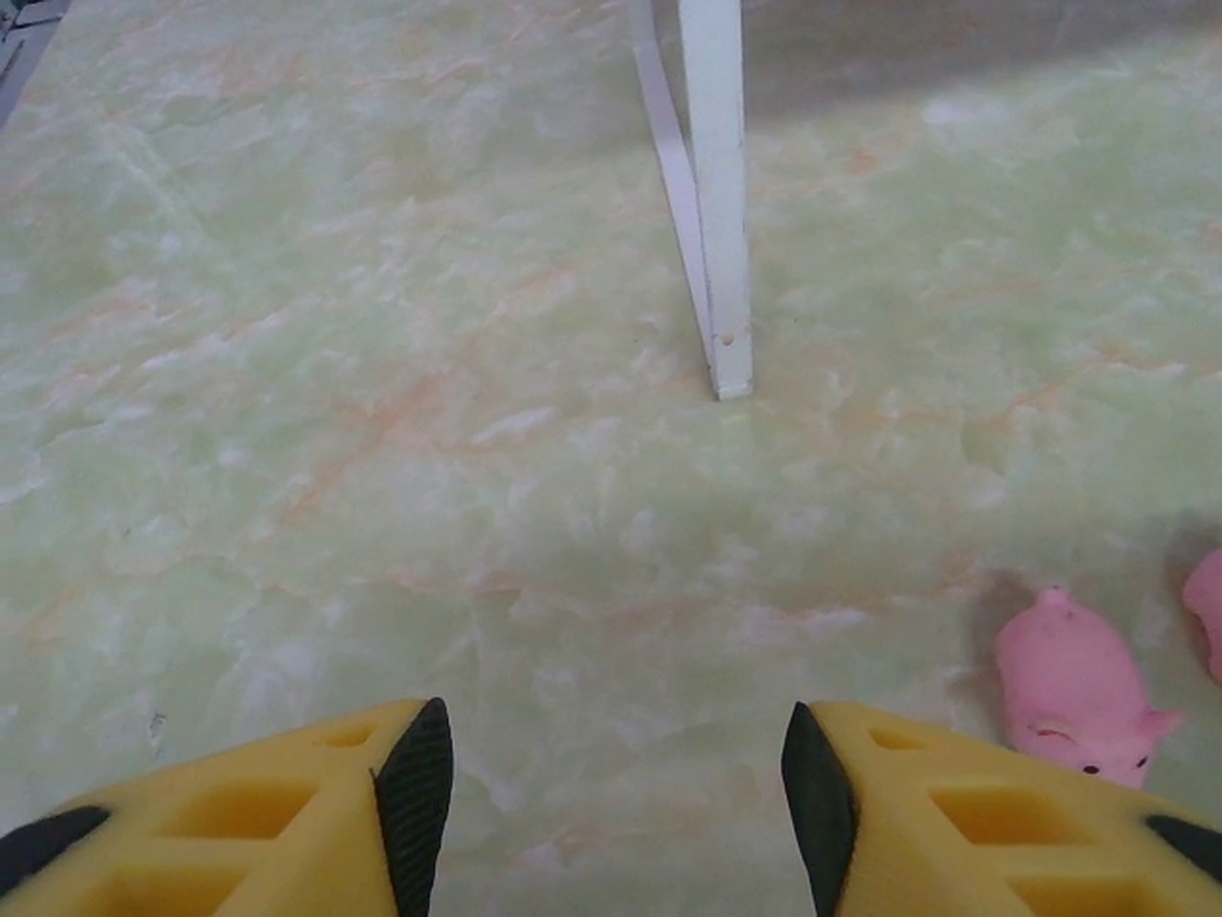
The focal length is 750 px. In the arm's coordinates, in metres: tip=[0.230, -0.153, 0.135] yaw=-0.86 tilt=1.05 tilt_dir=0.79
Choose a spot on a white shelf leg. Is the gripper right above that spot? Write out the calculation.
White shelf leg: at (716, 211)
Spot straight below the gripper: (676, 804)
Gap right in the image ≈ 0.018 m
Gap up in the image ≈ 0.123 m
Image right, in the arm's axes = (cos(yaw), sin(yaw)) = (cos(-0.86), sin(-0.86)) = (0.652, -0.758)
Image up, in the arm's axes = (-sin(yaw), cos(yaw)) = (0.758, 0.652)
Move = gap right * image right + gap up * image up = 0.018 * (0.652, -0.758) + 0.123 * (0.758, 0.652) = (0.105, 0.067) m
Target = tip + move = (0.230, -0.153) + (0.105, 0.067) = (0.335, -0.086) m
Length of the move = sqrt(0.105^2 + 0.067^2) = 0.125 m
Lined up (within 0.02 m)? 0.125 >= 0.02, so no
